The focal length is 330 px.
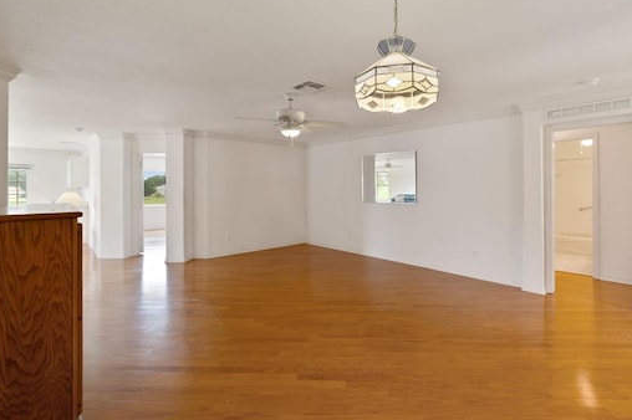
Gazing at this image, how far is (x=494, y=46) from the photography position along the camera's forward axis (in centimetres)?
238

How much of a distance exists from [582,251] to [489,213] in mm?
3505

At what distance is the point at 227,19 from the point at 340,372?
264cm

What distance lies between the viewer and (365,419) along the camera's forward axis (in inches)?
80.5

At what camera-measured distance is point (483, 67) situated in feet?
9.35

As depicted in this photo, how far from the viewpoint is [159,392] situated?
2.44 m

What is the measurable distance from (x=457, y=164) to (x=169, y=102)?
4.34 metres

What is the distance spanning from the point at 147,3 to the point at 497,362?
11.5 ft

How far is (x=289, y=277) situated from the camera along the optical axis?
5321 mm

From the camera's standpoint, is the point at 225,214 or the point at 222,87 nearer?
the point at 222,87

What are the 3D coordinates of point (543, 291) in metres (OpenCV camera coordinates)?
(3.01, 1.07, 4.13)

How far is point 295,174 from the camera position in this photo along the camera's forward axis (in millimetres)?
8170

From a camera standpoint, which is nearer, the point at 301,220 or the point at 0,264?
the point at 0,264

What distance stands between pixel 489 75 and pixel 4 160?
468cm

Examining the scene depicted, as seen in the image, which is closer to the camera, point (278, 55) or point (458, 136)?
point (278, 55)

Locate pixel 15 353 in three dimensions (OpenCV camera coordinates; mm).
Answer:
(-1463, 695, 1791)

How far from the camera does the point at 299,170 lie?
8.23m

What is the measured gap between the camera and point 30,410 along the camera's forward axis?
1.87 metres

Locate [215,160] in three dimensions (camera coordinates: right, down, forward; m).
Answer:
(-2.03, -1.04, 6.87)

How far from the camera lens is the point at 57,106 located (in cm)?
459

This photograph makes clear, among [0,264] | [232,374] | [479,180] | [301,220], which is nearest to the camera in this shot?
[0,264]

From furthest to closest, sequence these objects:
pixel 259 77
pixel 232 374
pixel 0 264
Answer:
1. pixel 259 77
2. pixel 232 374
3. pixel 0 264

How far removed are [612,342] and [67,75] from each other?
5.68 meters
